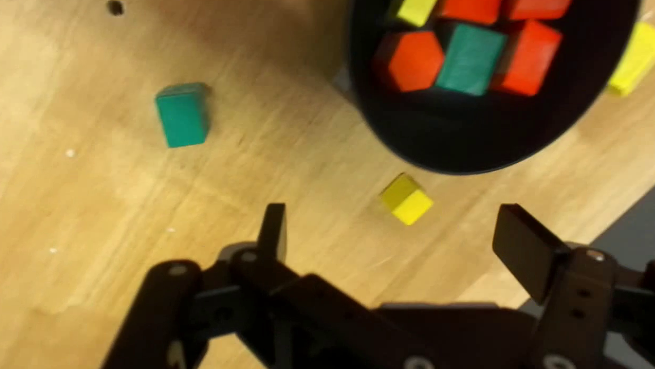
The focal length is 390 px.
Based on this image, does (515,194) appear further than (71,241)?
Yes

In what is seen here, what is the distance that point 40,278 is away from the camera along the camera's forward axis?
307mm

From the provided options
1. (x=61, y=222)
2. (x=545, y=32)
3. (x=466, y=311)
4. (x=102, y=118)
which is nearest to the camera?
(x=466, y=311)

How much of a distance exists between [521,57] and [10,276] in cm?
40.2

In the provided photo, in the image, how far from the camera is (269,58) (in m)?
0.26

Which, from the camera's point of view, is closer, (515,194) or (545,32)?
(545,32)

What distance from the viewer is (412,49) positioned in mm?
240

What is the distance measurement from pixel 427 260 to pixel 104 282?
0.28 m

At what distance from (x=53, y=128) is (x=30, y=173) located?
4.0 cm

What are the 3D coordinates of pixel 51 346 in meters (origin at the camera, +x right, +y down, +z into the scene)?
(-0.241, 0.142, 0.337)

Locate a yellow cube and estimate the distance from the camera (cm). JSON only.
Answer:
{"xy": [408, 201], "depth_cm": 31.0}

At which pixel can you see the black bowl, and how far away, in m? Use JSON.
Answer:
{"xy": [461, 141], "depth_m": 0.265}

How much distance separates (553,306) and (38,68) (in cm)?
29.6

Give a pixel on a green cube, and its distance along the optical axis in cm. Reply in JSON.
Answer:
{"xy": [182, 117], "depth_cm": 23.7}

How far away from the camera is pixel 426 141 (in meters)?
0.26

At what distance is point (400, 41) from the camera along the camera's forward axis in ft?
0.78

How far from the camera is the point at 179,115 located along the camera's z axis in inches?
9.32

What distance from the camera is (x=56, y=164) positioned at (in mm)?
270

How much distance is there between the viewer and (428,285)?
38.0 centimetres

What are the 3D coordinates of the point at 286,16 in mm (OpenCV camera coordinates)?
(-27, -109, 253)
